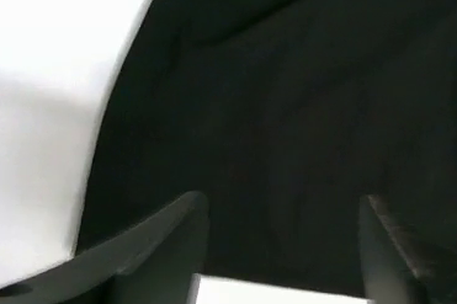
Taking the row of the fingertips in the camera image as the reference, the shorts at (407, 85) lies above it.
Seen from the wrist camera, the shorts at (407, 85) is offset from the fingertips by 0.09 m to the right.
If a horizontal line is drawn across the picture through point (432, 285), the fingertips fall above it.
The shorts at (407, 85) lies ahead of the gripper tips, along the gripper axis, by 0.19 m.
